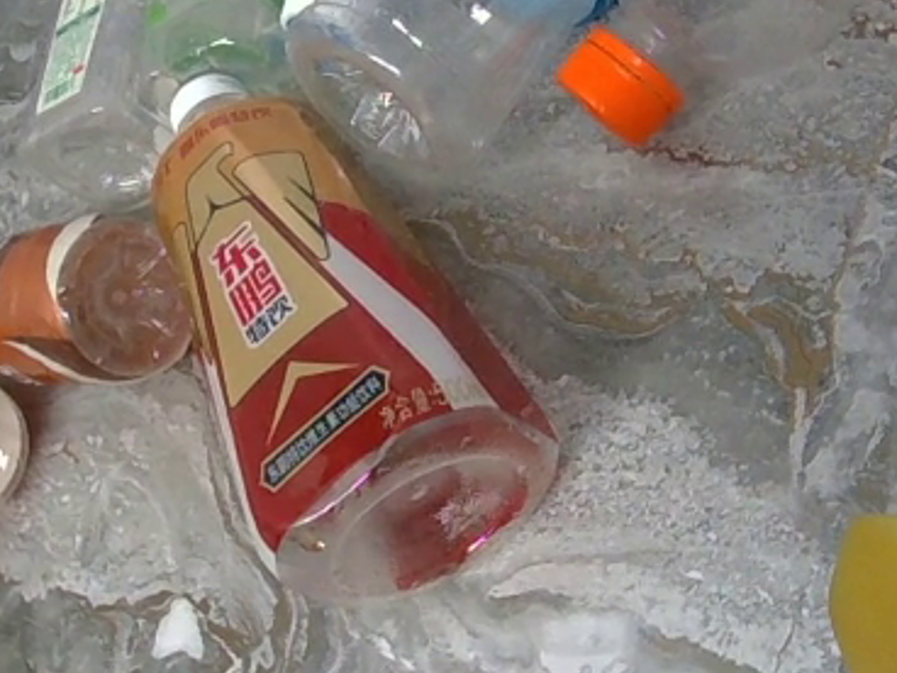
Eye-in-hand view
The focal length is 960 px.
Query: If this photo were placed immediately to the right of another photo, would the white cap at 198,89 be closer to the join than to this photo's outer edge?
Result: yes
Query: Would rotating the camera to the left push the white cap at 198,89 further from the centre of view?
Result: no
